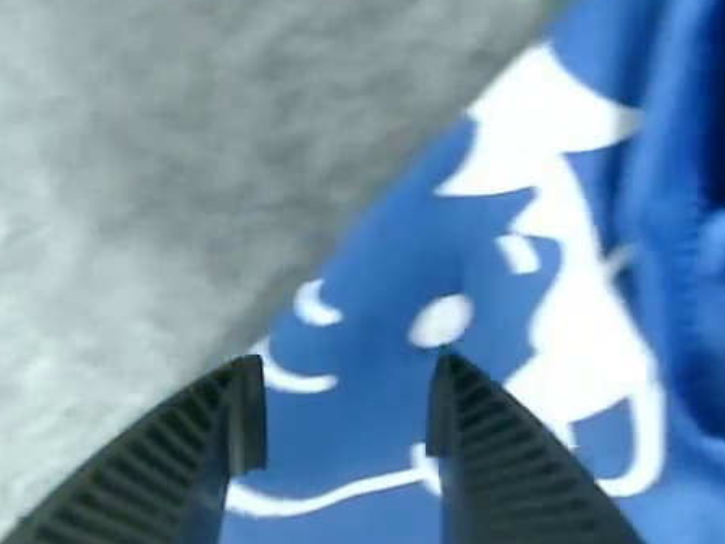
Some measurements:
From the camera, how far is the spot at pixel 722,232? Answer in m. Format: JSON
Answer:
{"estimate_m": 0.124}
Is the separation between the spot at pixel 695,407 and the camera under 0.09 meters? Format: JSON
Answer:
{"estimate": false}
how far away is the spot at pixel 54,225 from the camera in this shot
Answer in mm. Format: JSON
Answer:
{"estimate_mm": 138}
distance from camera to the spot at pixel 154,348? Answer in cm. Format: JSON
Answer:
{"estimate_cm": 14.5}
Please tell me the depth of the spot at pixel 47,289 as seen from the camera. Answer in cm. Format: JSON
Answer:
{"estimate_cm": 14.2}
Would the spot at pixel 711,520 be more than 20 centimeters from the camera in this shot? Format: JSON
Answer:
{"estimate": false}
